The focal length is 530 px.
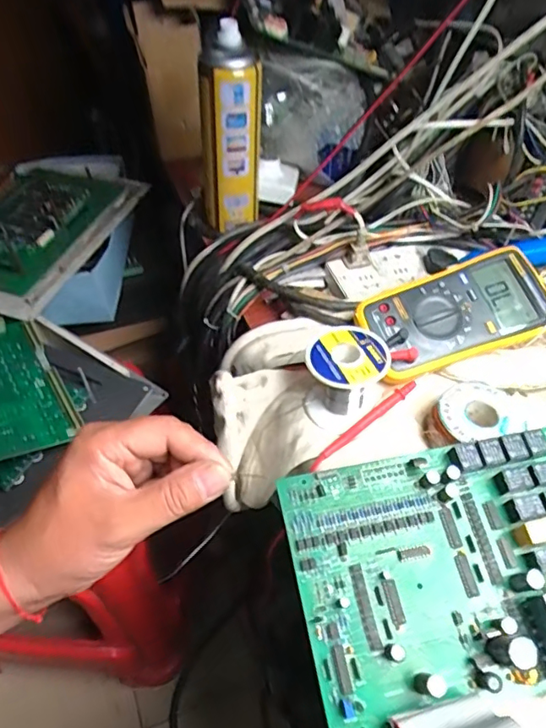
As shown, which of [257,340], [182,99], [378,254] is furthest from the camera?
[182,99]

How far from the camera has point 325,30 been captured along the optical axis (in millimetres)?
631

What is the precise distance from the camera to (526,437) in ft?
1.253

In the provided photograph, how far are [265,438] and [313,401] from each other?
57 mm

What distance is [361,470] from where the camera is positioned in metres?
0.379

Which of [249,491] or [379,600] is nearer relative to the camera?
[379,600]

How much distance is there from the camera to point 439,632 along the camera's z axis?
335 mm

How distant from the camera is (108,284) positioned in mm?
749

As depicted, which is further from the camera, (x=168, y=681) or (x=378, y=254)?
(x=168, y=681)

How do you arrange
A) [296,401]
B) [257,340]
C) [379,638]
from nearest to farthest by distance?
[379,638], [296,401], [257,340]

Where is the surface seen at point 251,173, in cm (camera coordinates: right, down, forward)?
(-2.5, -21.9, 61.0)

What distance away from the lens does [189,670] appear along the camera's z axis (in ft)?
2.884

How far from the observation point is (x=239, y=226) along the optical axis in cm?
62.8

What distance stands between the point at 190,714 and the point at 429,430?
0.704 m

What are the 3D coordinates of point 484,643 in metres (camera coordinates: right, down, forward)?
(0.133, 0.175, 0.332)

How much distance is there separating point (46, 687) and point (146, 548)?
30.8 centimetres

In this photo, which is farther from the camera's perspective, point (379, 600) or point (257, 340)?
point (257, 340)

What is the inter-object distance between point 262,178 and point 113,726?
865mm

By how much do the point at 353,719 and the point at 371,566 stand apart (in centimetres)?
8.7

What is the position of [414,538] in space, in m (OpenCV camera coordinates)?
(0.096, 0.119, 0.361)

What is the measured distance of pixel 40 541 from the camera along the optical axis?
0.913 ft

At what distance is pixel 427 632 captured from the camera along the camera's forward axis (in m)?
0.335

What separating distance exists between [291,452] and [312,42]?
1.586 ft
